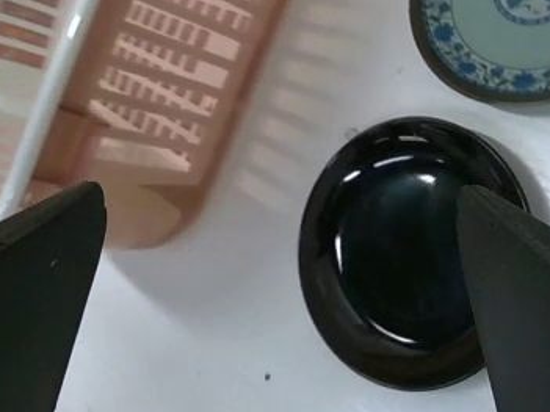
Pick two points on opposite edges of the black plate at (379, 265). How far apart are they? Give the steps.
Real size ≈ 14.9 cm
Edges: (368, 376), (441, 120)
Apparent size = √((441 - 368)² + (376 - 120)²) = 266 px
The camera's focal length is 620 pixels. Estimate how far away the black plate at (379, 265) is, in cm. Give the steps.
Depth = focal length · real size / apparent size = 620 · 14.9 / 266 = 34.7 cm
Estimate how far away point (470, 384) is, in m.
0.319
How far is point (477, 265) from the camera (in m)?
0.132
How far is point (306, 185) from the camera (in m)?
0.423
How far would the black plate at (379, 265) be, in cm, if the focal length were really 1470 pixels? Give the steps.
Depth = focal length · real size / apparent size = 1470 · 14.9 / 266 = 82.3 cm
